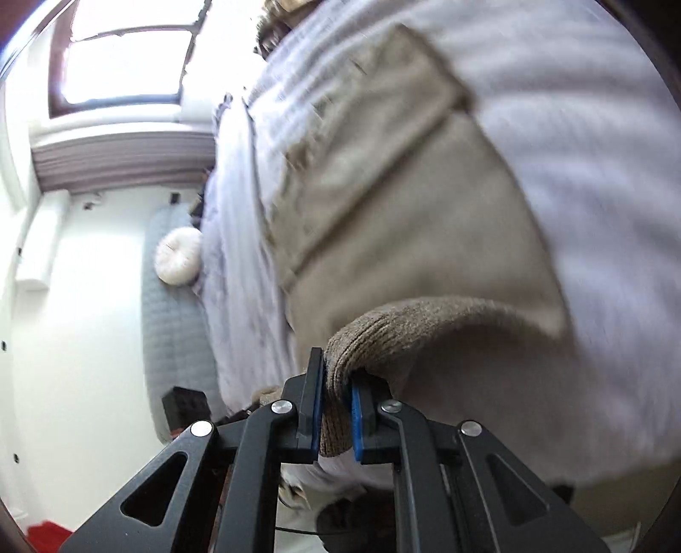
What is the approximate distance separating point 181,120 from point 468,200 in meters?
2.18

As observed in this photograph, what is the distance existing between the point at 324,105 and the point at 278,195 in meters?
0.21

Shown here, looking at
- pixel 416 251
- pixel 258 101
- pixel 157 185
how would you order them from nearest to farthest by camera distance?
pixel 416 251
pixel 258 101
pixel 157 185

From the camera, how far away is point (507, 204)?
0.13 m

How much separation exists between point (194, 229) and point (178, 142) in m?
0.83

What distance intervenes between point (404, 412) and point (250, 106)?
3.172 ft

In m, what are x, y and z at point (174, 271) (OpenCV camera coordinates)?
(-0.917, -0.107, 1.300)

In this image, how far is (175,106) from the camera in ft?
4.46

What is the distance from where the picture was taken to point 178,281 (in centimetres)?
132.7

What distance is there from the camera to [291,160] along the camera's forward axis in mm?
403

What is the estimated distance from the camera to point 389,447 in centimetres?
6.4

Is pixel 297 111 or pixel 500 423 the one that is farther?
pixel 297 111

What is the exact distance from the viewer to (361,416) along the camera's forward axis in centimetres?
7.5

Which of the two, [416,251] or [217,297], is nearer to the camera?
[416,251]

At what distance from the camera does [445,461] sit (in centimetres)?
6.2

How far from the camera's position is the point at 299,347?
0.41m

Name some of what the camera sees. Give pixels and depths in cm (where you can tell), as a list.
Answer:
- blanket (596, 149)
- garment (426, 204): 19.4 cm
- quilted grey mat (170, 340): 124.3 cm
- round white cushion (179, 255): 132.8 cm

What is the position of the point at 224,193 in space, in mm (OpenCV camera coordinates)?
(-434, -381, 920)
